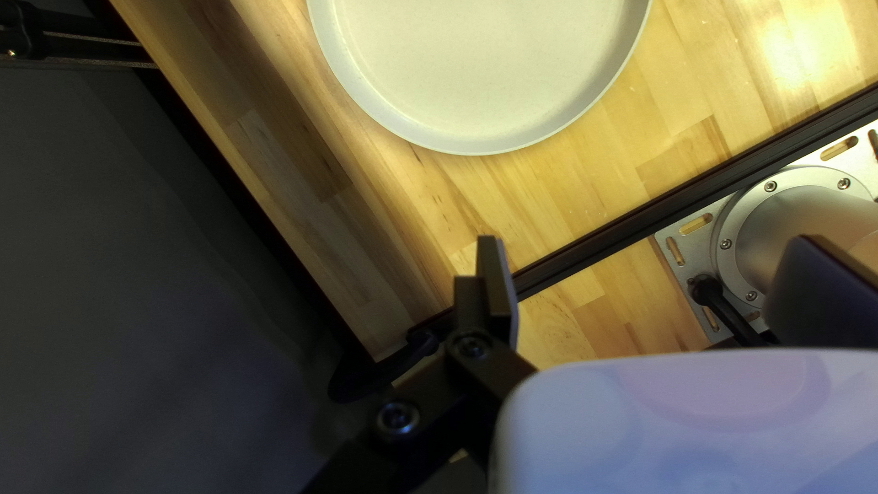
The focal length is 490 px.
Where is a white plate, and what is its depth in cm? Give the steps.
Location: (473, 74)
Opposite edges: (337, 77), (615, 77)
Span in pixels = 615 - 337 = 278 px
True span ≈ 21.2 cm
Distance from the camera = focal length * true span / span in pixels = 490 * 21.2 / 278 = 37.4 cm
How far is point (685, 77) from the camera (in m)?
0.38
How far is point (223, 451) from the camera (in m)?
0.38
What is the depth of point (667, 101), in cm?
38.4
